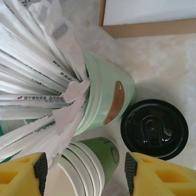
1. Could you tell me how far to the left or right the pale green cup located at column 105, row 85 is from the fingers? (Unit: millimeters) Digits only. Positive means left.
-21
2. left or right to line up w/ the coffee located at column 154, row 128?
right
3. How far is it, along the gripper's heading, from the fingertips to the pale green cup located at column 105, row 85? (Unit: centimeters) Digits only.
8.8
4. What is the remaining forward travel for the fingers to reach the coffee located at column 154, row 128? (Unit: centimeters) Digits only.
12.9
